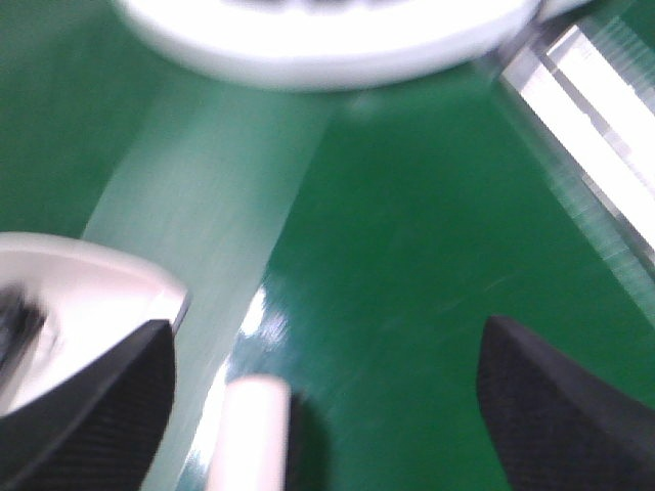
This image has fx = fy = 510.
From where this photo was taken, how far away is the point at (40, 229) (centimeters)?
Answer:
41.3
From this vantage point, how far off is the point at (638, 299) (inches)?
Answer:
13.2
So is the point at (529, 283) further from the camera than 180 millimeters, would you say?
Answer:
yes
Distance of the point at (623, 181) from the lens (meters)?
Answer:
0.385
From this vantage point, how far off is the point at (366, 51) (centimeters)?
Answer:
41.8
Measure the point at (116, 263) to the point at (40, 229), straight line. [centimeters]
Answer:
11.2
